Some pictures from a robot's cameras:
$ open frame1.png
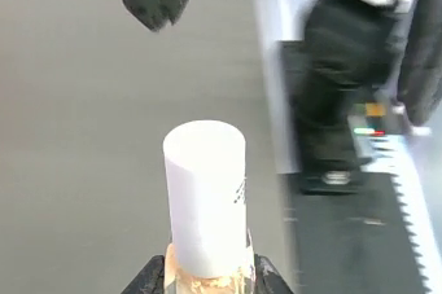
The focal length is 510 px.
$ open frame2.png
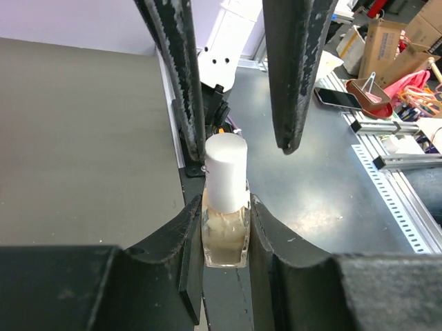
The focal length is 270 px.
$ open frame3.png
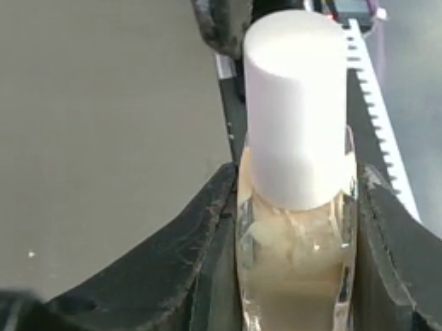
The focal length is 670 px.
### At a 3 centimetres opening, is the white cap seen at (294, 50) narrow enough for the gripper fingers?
Yes.

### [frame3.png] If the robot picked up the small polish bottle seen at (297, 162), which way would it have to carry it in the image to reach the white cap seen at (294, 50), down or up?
up

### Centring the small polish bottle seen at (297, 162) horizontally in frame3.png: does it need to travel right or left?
left

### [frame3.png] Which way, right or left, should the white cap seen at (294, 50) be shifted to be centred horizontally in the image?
left

